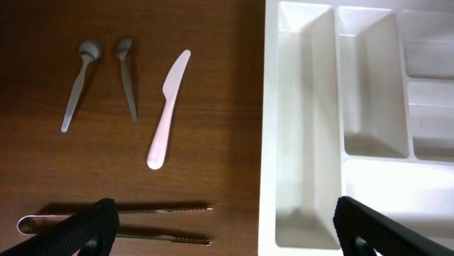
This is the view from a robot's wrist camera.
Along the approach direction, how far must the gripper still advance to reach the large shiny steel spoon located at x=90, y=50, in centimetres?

26.8

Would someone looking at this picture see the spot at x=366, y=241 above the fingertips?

no

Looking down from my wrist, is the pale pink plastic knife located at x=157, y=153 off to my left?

yes

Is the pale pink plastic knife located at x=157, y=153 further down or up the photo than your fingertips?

up

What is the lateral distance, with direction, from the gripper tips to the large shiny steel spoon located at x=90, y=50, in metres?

left 0.194

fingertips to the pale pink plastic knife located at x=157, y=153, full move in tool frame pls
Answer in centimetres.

left 9.0, down 8.8, forward 18.3

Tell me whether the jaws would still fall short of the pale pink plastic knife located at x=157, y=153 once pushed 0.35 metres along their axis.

no

